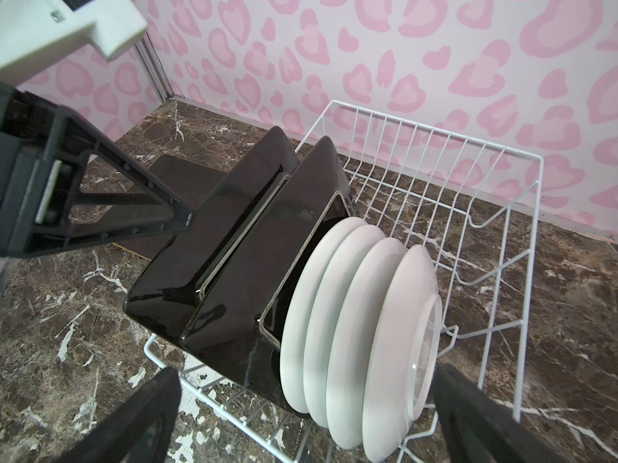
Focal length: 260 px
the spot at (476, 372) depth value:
33.9 cm.
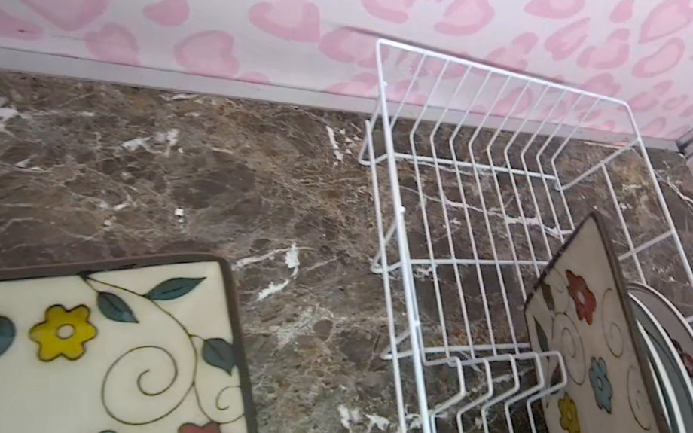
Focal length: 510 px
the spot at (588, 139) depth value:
69.4 cm.
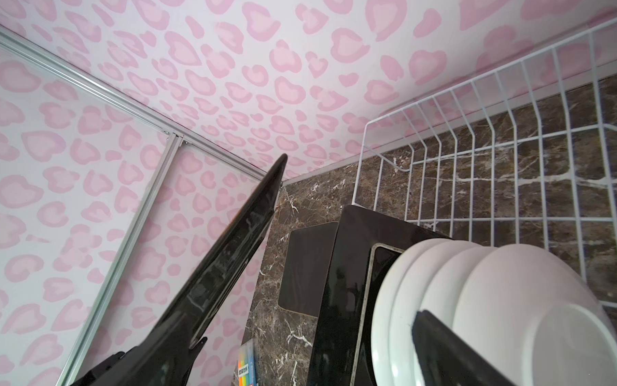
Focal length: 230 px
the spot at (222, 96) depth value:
56.7 cm.
